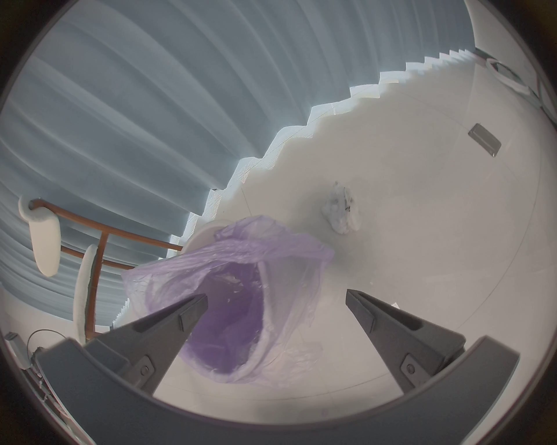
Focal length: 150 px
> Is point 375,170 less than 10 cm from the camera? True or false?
False
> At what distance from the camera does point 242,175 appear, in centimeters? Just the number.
62.8
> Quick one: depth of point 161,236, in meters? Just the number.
0.702
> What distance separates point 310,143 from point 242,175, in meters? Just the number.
0.312
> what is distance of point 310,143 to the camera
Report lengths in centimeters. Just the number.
48.9
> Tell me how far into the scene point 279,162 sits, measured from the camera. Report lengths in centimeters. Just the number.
53.4
